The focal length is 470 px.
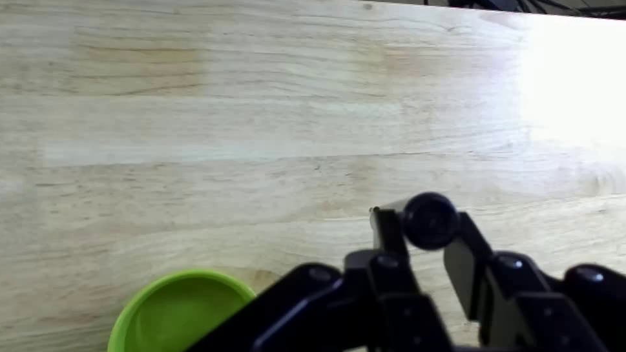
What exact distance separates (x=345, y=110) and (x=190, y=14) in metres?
0.14

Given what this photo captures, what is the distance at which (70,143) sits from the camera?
34.6 cm

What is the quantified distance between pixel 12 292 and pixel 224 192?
0.500 feet

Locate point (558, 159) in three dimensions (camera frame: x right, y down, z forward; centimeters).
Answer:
(24.5, -1.6, 46.1)

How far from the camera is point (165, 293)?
34.1 cm

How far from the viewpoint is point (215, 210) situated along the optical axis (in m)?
0.37

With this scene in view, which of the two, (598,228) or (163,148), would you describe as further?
(598,228)

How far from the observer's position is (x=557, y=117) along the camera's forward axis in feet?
1.53

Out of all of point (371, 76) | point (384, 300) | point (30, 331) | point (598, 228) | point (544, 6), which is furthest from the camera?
point (544, 6)

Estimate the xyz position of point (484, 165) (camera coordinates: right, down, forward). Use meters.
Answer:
(0.161, -0.010, 0.437)

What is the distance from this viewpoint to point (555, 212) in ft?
1.48

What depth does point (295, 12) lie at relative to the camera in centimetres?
40.6

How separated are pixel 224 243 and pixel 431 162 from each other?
194 millimetres

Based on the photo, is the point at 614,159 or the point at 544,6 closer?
the point at 614,159

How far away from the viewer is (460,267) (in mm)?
149

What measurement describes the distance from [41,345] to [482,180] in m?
0.37

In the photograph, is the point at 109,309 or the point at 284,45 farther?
the point at 284,45

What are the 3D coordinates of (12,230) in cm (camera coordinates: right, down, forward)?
(-20.1, 3.7, 32.9)

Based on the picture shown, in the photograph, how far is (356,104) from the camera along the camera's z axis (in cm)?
41.0

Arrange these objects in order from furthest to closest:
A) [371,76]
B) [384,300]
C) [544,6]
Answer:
1. [544,6]
2. [371,76]
3. [384,300]

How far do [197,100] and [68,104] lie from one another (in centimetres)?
8.9

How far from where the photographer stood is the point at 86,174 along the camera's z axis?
346mm

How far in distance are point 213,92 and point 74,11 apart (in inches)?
4.38
